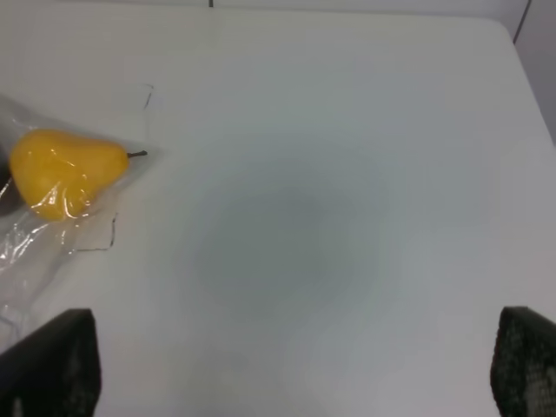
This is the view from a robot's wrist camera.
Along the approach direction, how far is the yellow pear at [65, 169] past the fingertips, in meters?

approximately 0.314 m

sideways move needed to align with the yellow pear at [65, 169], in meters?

0.176 m left

